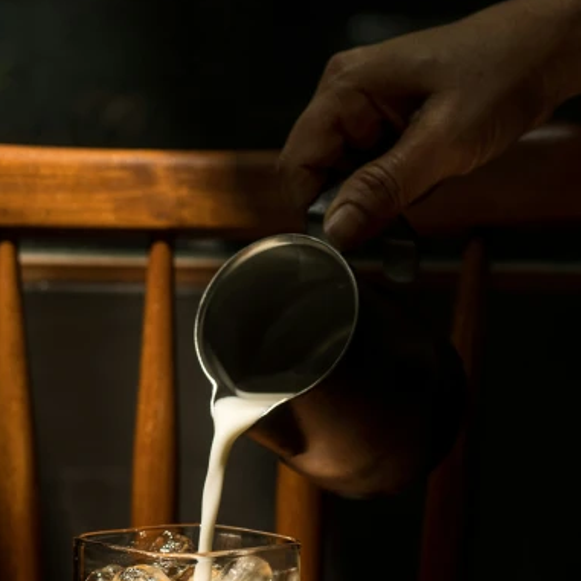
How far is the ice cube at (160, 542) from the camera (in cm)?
57.2
